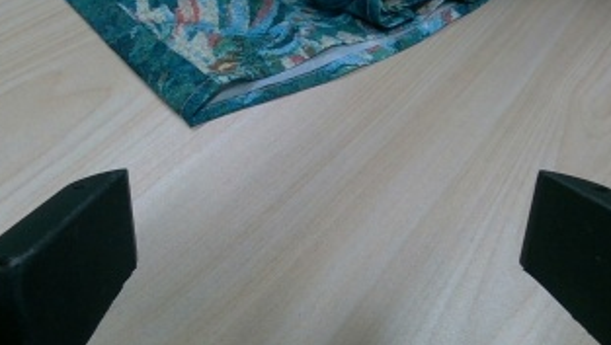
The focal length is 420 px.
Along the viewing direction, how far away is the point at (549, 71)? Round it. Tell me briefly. Around 8 in.
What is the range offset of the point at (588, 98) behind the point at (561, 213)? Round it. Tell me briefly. Depth difference is 5 in.
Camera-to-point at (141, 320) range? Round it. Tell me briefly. Its depth is about 5 in.
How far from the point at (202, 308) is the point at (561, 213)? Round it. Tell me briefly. 4 in
